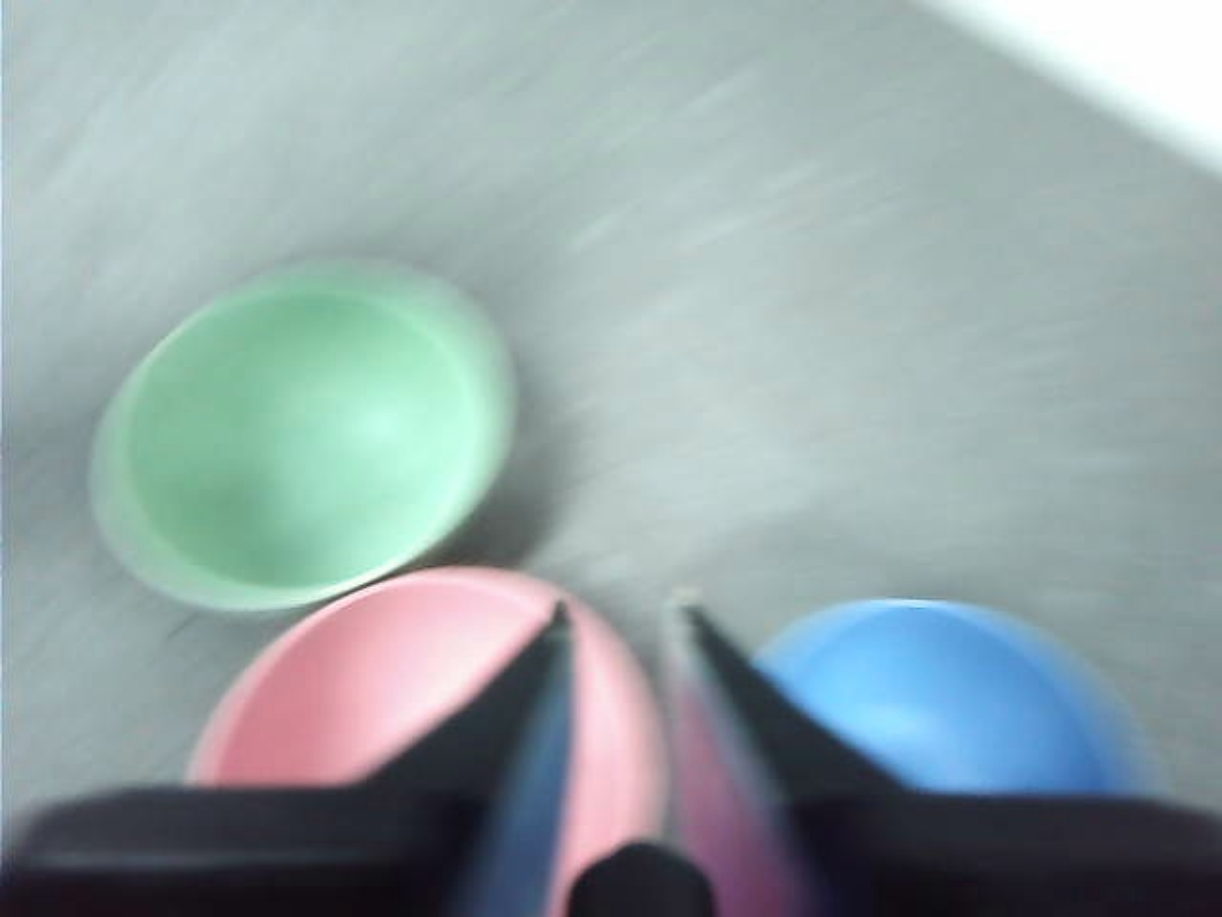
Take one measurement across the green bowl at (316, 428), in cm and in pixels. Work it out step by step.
True span ≈ 20.1 cm
Opposite edges: (104, 535), (496, 339)
Apparent span = √((496 − 104)² + (535 − 339)²) = 438 px
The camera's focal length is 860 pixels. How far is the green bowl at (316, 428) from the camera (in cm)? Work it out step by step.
Distance = focal length × true span ÷ apparent span = 860 × 20.1 ÷ 438 = 39.5 cm
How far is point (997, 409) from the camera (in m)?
0.450
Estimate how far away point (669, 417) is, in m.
0.434
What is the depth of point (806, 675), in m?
0.331
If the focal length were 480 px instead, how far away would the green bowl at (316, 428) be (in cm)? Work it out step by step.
Distance = focal length × true span ÷ apparent span = 480 × 20.1 ÷ 438 = 22.0 cm
